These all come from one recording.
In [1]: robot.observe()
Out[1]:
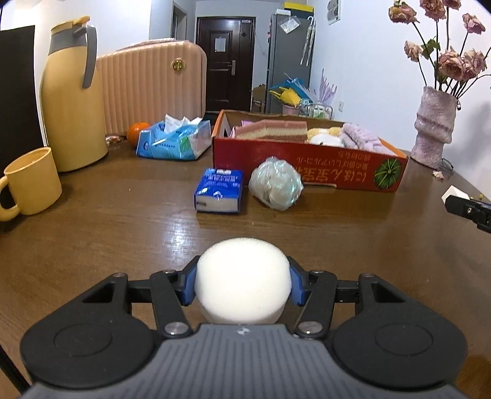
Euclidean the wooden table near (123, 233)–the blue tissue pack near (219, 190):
12.5 centimetres
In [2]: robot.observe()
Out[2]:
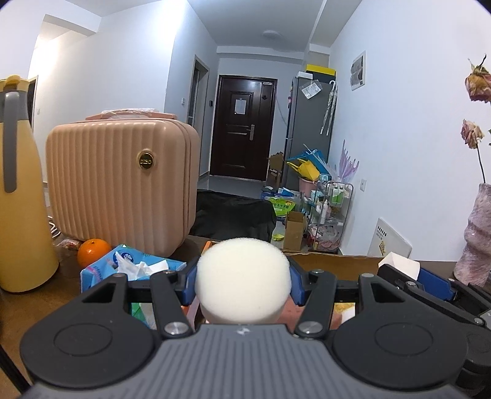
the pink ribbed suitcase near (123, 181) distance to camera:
32.3 centimetres
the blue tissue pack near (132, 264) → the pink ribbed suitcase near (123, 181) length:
14.1 centimetres
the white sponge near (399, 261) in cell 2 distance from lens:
16.3 centimetres
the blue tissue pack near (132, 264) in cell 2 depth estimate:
25.2 centimetres
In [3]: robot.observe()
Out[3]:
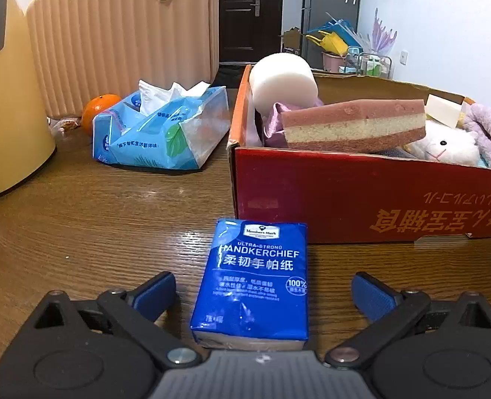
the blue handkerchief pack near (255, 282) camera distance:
12.9 centimetres
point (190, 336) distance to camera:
13.3 centimetres
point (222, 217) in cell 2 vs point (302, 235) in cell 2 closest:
point (222, 217) in cell 2
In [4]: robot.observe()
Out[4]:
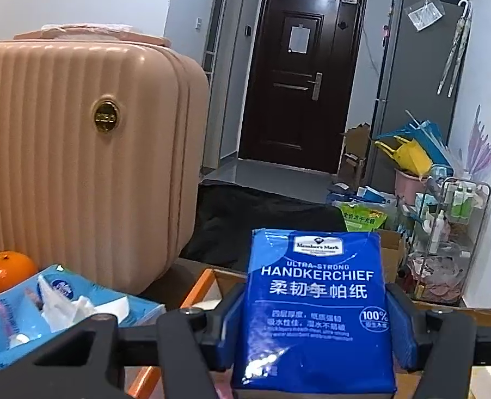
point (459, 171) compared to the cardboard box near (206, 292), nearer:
the cardboard box near (206, 292)
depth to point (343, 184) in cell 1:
34.4 centimetres
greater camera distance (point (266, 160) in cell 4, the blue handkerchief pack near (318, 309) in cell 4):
point (266, 160) in cell 4
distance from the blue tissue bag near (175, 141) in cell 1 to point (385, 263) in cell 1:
38.4 centimetres
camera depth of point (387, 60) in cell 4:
262.2 centimetres
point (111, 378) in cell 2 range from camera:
3.4 centimetres
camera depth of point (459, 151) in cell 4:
232.0 centimetres
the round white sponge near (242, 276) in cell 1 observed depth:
11.2 centimetres
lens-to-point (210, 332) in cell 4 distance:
10.5 centimetres
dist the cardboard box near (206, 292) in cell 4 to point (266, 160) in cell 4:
457.7 centimetres
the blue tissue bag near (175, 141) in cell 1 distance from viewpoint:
39.9 centimetres
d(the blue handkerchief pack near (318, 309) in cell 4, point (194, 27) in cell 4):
311.5 centimetres
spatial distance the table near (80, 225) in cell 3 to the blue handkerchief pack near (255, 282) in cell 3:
16.0 centimetres
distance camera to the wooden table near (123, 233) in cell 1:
23.4 centimetres
